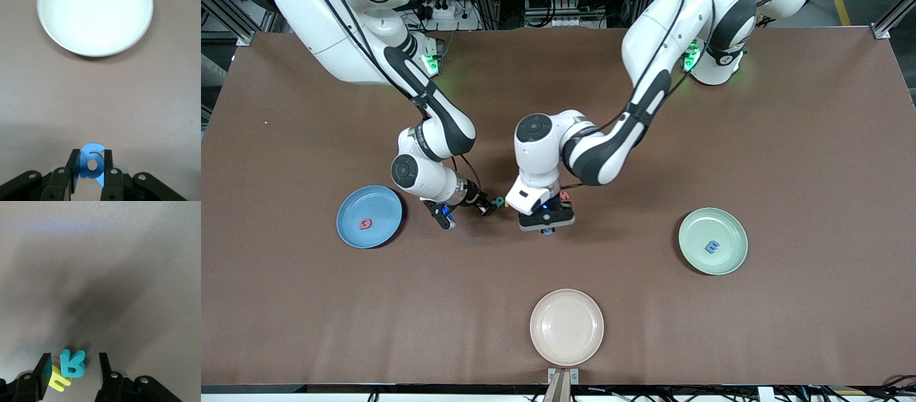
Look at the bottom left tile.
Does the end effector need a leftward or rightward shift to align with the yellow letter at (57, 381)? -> left
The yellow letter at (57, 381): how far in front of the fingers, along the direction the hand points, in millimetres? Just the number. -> 25
